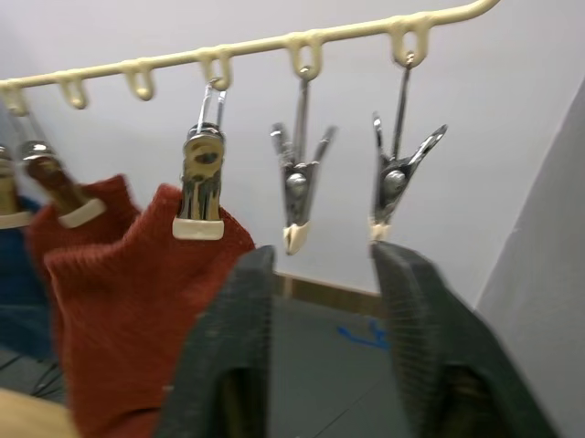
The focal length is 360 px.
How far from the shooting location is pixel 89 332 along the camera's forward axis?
0.16m

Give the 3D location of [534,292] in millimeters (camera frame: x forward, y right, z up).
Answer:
(761, 525, -166)

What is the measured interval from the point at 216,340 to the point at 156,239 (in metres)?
0.10

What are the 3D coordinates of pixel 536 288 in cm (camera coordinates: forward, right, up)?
(75.8, 52.7, -15.7)

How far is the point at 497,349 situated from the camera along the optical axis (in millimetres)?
65

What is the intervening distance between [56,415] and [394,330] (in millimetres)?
316

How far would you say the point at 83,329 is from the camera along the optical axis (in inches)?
6.06

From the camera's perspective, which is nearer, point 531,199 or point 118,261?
point 118,261

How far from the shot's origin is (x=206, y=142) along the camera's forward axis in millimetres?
138

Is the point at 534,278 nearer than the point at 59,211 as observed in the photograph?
No

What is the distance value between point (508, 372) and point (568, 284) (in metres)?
0.78

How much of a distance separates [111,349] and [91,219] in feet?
0.22

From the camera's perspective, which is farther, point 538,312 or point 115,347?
point 538,312

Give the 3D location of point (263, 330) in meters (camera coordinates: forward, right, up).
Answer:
(0.066, -0.005, -0.021)

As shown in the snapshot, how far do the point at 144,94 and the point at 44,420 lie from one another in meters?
0.27

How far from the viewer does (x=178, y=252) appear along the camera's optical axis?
6.09 inches

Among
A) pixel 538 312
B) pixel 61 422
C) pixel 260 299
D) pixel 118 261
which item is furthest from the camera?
pixel 538 312

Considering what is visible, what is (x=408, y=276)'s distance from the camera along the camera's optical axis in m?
0.08

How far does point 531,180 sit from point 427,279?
0.88m

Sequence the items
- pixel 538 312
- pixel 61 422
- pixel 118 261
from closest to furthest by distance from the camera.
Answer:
pixel 118 261 → pixel 61 422 → pixel 538 312

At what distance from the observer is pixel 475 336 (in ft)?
0.22

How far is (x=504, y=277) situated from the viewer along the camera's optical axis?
34.41 inches

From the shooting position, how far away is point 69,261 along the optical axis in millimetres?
148
